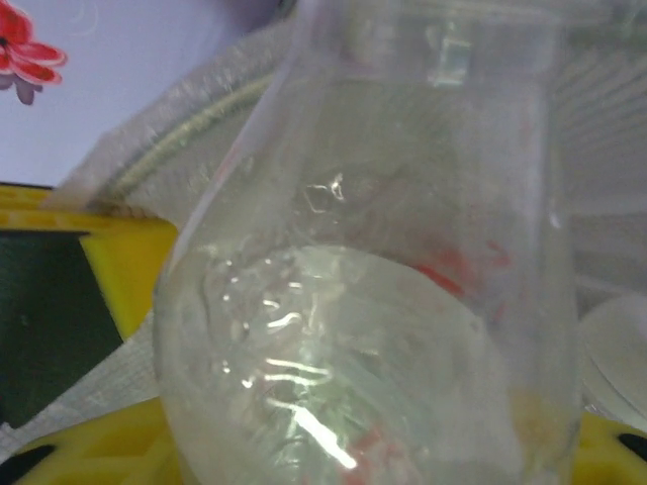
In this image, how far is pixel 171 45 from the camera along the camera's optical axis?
52.8cm

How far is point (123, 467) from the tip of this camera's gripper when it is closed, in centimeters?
4.7

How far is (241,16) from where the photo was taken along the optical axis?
588 mm

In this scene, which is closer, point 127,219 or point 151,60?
point 127,219

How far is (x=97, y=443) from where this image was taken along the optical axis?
0.07 m

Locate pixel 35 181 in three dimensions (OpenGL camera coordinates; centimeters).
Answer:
(-34.6, 7.4, -46.4)

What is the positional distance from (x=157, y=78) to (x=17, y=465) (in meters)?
0.57

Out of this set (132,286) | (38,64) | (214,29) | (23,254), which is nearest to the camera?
(23,254)

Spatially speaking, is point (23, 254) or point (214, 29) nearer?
point (23, 254)

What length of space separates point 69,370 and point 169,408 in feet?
0.19

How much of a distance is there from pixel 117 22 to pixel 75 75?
8.2 cm

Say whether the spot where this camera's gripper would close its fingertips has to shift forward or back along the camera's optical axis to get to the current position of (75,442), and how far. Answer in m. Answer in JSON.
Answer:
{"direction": "back", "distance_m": 0.028}

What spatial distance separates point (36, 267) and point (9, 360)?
26 millimetres

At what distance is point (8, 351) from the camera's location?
9.9 centimetres

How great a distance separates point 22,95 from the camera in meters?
0.43

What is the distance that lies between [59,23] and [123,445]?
1.701 feet

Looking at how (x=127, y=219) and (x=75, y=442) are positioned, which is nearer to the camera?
(x=75, y=442)

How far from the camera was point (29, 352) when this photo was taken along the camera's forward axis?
10.3cm

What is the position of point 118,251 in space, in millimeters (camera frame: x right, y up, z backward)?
(-60, -2, -113)

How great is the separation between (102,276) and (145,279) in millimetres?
16

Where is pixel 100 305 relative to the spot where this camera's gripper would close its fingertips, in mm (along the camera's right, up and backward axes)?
(-67, 18, -21)

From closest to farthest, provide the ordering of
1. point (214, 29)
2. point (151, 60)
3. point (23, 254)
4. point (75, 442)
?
point (75, 442) < point (23, 254) < point (151, 60) < point (214, 29)

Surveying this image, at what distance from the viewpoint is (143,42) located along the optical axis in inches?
19.64

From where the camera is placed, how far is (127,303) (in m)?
0.12

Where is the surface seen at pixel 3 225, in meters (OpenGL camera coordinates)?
(-0.082, 0.004, -0.099)

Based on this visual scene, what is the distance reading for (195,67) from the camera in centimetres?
56.6
